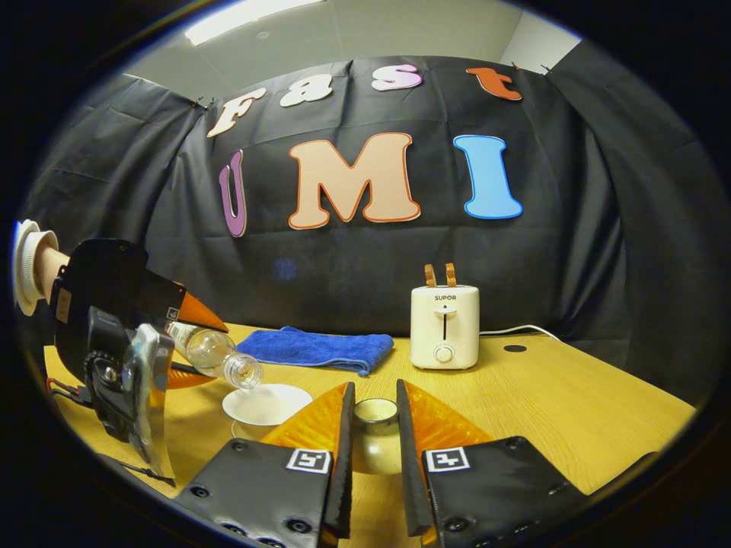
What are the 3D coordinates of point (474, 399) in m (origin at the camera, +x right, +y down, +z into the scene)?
(0.153, 0.203, 0.279)

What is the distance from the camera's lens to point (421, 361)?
42.6cm

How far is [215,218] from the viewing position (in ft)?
2.797

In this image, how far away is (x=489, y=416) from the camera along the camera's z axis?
0.223 meters

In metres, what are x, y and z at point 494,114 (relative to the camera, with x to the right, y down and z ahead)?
(0.431, -0.634, 0.578)

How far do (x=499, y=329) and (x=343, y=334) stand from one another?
1.583 feet

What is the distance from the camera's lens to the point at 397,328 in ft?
2.314

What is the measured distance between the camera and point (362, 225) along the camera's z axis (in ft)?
2.296

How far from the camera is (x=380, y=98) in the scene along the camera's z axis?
2.293 feet

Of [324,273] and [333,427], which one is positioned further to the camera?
[324,273]

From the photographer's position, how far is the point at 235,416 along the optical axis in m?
0.164

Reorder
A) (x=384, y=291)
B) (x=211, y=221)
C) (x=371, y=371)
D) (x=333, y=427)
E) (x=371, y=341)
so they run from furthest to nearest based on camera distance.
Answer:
1. (x=211, y=221)
2. (x=384, y=291)
3. (x=371, y=341)
4. (x=371, y=371)
5. (x=333, y=427)

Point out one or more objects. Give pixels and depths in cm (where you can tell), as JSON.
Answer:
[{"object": "bench", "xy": [576, 412]}, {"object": "cup", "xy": [266, 403], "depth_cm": 19.8}, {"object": "lid", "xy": [375, 430], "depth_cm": 10.0}, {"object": "bottle", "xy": [214, 352]}]

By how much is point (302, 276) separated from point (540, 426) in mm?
736

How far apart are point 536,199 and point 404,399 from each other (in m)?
0.709

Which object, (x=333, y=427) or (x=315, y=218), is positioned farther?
(x=315, y=218)

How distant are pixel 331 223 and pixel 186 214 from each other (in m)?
0.806

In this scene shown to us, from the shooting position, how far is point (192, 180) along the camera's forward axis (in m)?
0.925
